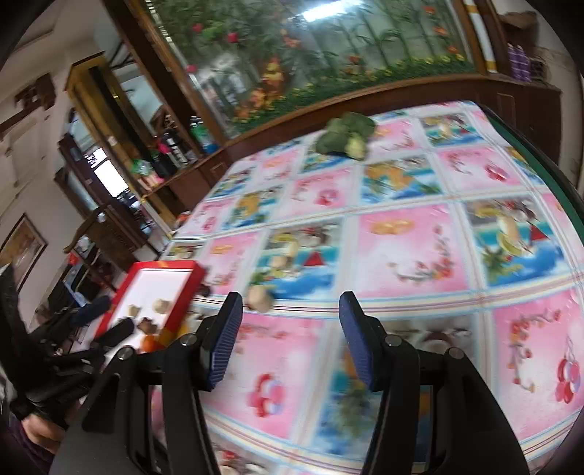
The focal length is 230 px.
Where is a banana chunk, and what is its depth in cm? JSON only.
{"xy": [260, 293], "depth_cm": 24.1}
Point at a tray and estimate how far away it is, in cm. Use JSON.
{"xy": [166, 266], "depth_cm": 40.5}
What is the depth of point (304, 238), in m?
0.31
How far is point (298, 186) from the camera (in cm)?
43.3
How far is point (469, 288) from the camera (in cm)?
15.5
